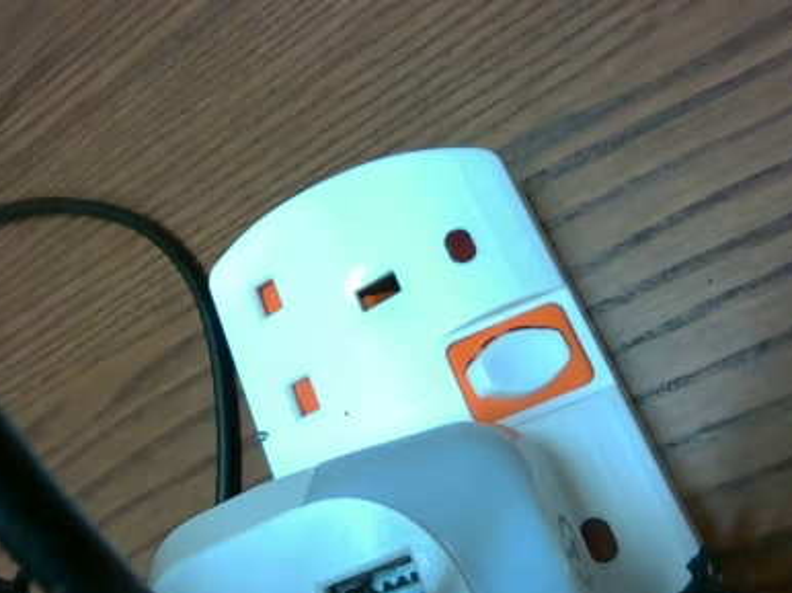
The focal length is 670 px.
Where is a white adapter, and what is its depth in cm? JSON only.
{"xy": [505, 532], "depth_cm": 8.0}
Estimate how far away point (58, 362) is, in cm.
20.1
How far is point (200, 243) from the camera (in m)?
0.181
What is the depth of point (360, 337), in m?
0.125
